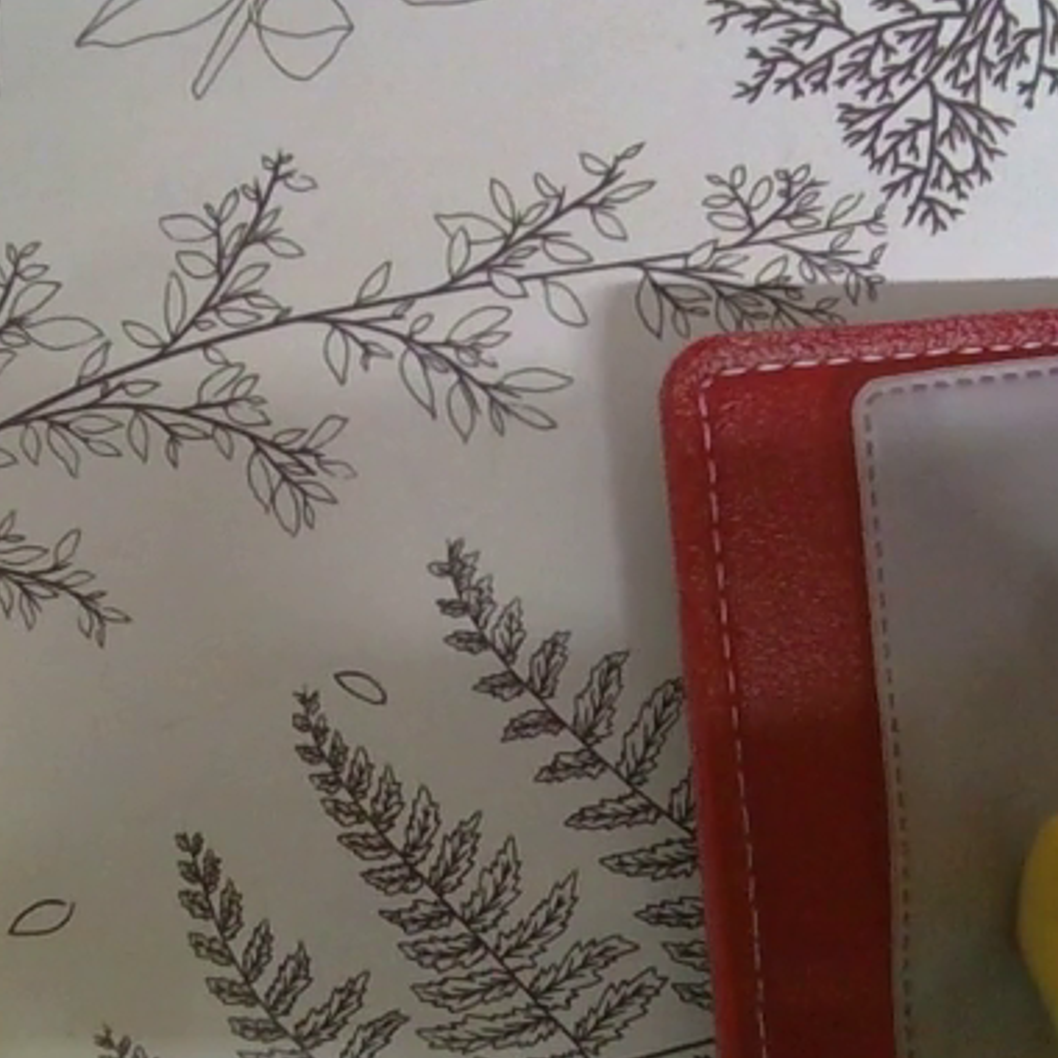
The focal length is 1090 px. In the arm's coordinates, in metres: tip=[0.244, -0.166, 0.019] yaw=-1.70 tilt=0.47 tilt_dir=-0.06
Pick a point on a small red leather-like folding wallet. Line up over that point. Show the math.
Small red leather-like folding wallet: at (1017, 572)
Where the gripper would land: (503, 844)
Error right in the image ≈ 0.045 m
Error up in the image ≈ 0.026 m
Image right, in the arm's axes = (cos(yaw), sin(yaw)) = (cos(-1.70), sin(-1.70)) = (-0.129, -0.992)
Image up, in the arm's axes = (-sin(yaw), cos(yaw)) = (0.992, -0.129)
Move = error right · image right + error up · image up = 0.045 · (-0.129, -0.992) + 0.026 · (0.992, -0.129) = (0.020, -0.048) m
Target = tip + move = (0.244, -0.166) + (0.020, -0.048) = (0.264, -0.214) m
Length of the move = √(0.020² + (-0.048)²) = 0.052 m
Lined up before moving (within 0.02 m)? 0.052 ≥ 0.02, so no
